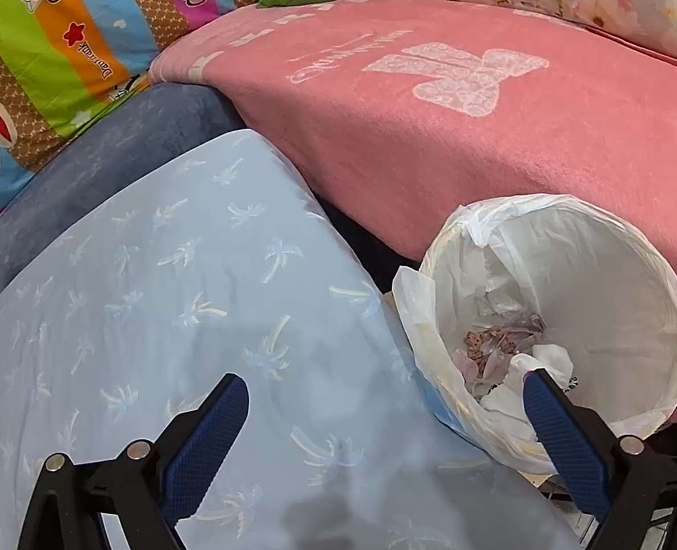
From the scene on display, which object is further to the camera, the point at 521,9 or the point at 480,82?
the point at 521,9

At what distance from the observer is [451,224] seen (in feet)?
0.933

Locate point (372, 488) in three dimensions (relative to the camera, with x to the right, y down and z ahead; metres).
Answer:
(0.018, 0.138, 0.197)

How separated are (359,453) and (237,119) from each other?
0.768 meters

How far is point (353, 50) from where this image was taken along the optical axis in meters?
0.521

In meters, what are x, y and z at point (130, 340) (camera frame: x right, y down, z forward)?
(-0.209, 0.064, 0.302)

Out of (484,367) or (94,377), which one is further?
(484,367)

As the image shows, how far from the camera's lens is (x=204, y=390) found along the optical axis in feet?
0.851

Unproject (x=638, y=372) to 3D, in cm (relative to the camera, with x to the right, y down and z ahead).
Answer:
(28.0, 9.5, 23.2)

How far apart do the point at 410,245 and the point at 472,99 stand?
0.739 ft

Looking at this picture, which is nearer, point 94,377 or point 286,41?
point 94,377

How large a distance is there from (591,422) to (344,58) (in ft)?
1.921

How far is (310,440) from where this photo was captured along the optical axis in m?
0.224

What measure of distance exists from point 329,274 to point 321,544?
0.215m

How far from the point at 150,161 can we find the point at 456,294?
0.662 meters

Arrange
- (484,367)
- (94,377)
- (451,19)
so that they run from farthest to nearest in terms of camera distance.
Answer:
(451,19) → (484,367) → (94,377)

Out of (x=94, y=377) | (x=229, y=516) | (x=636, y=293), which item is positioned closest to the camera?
(x=229, y=516)

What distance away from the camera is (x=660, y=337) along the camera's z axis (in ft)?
0.690

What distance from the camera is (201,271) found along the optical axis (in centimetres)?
33.5

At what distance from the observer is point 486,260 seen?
32.7 cm

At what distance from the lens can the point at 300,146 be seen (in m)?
0.576

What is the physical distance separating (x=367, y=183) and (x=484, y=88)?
0.214m

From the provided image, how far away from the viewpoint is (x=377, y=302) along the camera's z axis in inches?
11.00
